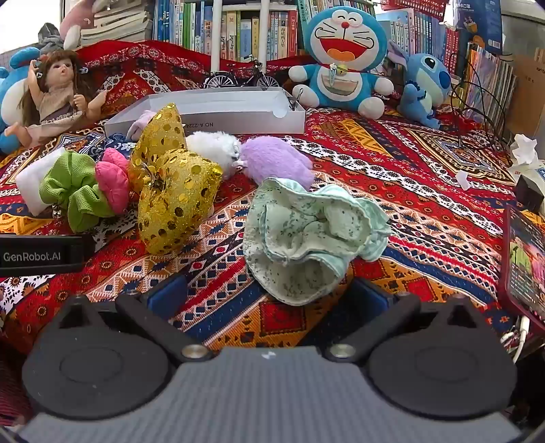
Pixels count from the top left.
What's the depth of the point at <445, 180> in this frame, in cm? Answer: 27.9 cm
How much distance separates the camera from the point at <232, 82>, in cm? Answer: 50.2 cm
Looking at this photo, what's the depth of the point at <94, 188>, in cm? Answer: 16.7 cm
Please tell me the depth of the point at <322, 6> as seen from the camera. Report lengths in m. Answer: 0.469 m
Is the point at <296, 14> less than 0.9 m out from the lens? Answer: Yes
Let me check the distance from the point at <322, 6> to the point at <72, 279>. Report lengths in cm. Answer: 72.4 cm
